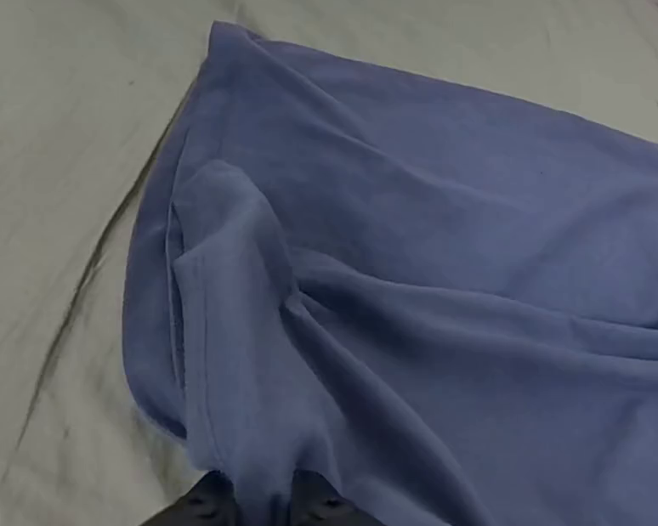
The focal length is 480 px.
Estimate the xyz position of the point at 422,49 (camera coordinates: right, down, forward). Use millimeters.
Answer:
(80, -172, 366)

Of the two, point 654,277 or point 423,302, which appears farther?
point 654,277

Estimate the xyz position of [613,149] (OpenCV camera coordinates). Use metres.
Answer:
(0.236, -0.092, 0.352)

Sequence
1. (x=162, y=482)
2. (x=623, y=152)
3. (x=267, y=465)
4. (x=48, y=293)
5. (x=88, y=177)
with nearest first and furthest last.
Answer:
1. (x=267, y=465)
2. (x=162, y=482)
3. (x=48, y=293)
4. (x=88, y=177)
5. (x=623, y=152)

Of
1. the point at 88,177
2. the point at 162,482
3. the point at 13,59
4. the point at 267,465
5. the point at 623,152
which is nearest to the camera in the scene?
the point at 267,465

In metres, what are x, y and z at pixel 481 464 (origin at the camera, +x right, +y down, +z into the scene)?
(0.066, 0.083, 0.187)

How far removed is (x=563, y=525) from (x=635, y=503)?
0.161 feet

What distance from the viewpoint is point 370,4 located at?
393 mm

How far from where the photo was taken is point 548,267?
261 millimetres

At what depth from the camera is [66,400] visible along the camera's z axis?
16.5 cm

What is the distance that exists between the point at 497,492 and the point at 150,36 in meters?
0.34

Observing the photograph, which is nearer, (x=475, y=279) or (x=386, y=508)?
(x=386, y=508)

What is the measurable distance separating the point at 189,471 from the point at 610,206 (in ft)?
1.01

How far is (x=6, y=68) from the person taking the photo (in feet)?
0.84

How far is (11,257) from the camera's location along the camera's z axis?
0.625ft

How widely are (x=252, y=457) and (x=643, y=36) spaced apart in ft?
2.68

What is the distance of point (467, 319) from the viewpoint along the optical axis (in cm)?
21.6

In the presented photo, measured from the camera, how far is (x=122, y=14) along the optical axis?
312 mm

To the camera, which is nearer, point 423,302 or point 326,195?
point 423,302

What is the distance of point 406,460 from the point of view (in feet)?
0.58

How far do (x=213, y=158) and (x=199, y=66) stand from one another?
92 mm

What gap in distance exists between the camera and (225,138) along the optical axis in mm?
256
